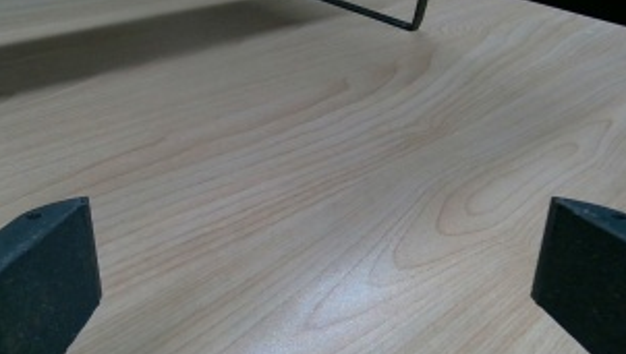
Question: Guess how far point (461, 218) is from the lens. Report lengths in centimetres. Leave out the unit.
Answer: 16.1

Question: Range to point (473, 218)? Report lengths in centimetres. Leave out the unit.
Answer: 16.1

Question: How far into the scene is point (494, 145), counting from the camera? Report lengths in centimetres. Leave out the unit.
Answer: 20.5

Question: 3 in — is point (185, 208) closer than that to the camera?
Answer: no

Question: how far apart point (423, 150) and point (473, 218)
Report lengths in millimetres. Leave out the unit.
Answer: 43

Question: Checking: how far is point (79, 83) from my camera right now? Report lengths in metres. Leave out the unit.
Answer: 0.209

